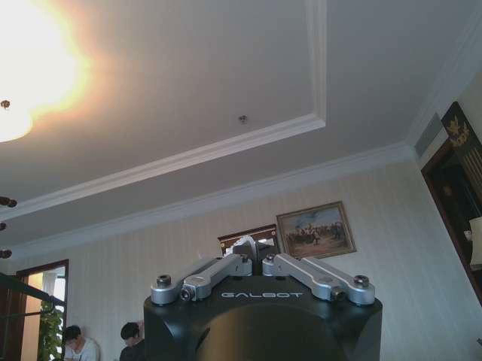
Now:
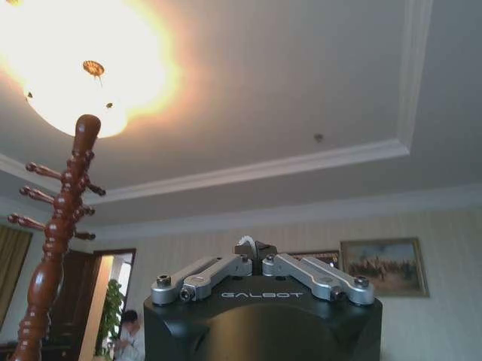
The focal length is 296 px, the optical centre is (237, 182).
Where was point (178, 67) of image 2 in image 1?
[84, 56]
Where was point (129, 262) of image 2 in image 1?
[62, 276]
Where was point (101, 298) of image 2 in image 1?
[35, 321]
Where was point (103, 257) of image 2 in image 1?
[30, 276]
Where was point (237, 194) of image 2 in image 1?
[171, 185]
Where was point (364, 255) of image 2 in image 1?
[298, 224]
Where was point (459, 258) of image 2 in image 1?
[375, 213]
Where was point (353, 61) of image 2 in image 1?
[265, 41]
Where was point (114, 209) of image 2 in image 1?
[34, 221]
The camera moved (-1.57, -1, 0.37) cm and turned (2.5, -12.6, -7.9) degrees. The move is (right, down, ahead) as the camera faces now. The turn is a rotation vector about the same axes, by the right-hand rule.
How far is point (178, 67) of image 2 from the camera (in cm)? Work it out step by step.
Same point in image 1: (84, 56)
Lens distortion: small
Corrected for the turn = (84, 56) rotated by (-2.5, 12.6, 7.9) degrees = (176, 66)
Disparity in x = 176 - 178 = -2 px, too small to triangulate
Depth by eye ~ 199.7 cm
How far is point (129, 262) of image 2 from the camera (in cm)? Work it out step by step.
Same point in image 1: (62, 276)
Lens distortion: small
Corrected for the turn = (62, 276) rotated by (-2.5, 12.6, 7.9) degrees = (129, 262)
Disparity in x = 129 - 129 = 0 px, too small to triangulate
Depth by eye ~ 479.5 cm
